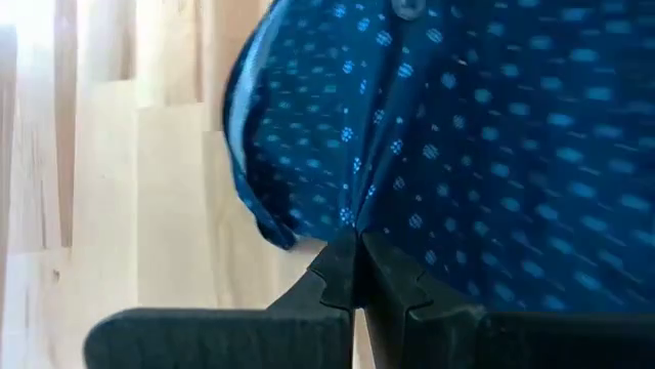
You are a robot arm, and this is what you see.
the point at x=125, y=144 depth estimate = 22.1 cm
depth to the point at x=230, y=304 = 20.4 cm
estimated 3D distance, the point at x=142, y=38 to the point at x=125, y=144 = 7.7 cm
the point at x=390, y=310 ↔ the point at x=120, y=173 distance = 21.5 cm
